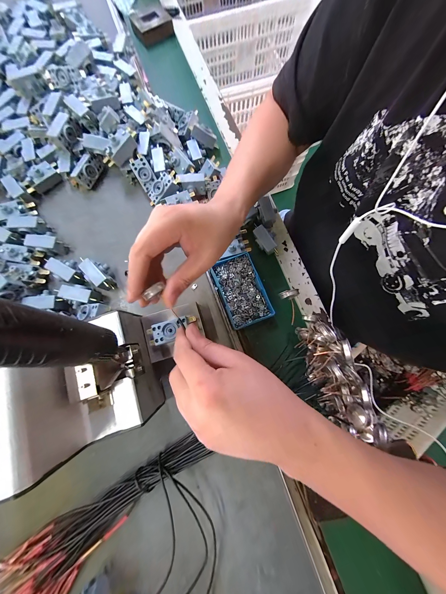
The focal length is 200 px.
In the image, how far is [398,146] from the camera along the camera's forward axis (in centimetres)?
16.9

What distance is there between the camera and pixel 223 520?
251mm

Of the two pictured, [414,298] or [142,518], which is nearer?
[414,298]

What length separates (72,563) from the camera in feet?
0.762

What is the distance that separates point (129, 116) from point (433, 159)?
0.437 metres

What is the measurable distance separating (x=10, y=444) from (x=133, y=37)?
2.725ft

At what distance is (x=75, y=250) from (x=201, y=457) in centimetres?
36.5

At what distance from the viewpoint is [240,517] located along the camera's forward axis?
9.96 inches

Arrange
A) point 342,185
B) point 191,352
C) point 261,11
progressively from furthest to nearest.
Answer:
point 261,11
point 342,185
point 191,352

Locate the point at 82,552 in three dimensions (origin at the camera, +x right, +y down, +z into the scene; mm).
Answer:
(-166, 301, 235)

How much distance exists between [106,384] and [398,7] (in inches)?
15.17

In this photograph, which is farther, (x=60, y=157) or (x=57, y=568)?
(x=60, y=157)

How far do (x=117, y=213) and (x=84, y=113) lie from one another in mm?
158

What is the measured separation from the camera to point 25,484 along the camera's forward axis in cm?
14.3

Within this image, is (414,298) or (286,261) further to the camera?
(286,261)

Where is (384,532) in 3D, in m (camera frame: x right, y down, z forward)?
(0.122, 0.178, 0.151)

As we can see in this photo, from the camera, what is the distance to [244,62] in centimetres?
81.7

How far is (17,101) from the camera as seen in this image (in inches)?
14.10

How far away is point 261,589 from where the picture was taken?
0.788 ft

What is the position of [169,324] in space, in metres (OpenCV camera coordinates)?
(-0.070, 0.036, 0.261)

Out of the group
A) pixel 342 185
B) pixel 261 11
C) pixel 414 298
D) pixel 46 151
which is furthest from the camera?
pixel 261 11

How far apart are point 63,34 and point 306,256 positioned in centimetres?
63.3

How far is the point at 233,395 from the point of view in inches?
5.93
